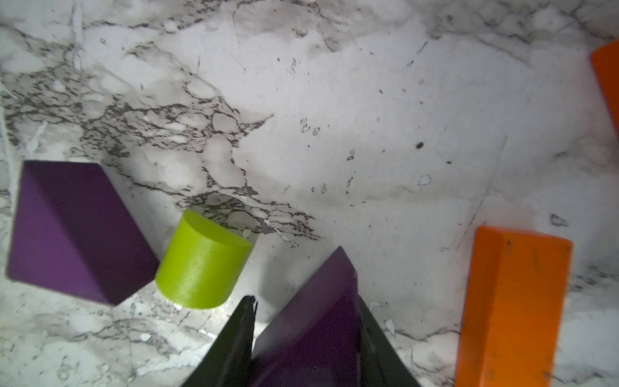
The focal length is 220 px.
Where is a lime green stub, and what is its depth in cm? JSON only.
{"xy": [204, 264], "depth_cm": 8.9}
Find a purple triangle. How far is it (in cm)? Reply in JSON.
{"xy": [315, 321], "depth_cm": 7.5}
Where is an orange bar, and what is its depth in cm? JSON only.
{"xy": [515, 308], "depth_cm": 8.9}
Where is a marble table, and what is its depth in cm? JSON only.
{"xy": [368, 134], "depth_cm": 10.0}
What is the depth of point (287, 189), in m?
0.10
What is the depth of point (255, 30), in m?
0.10
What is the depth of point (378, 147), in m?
0.10
